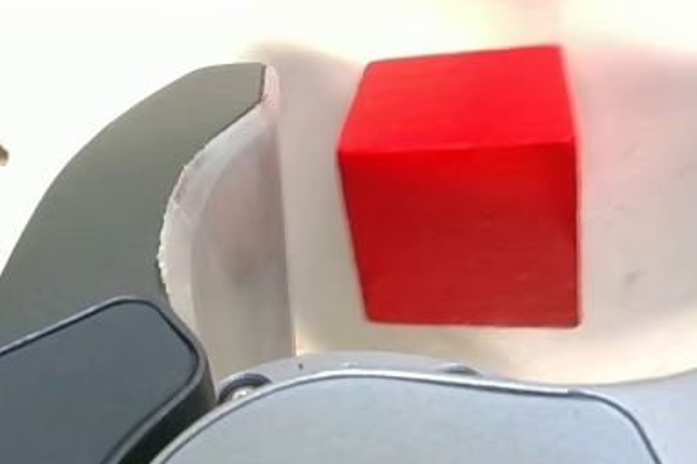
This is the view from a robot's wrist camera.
<question>I need the width of the red cube. [m]</question>
<answer>approximately 0.039 m</answer>
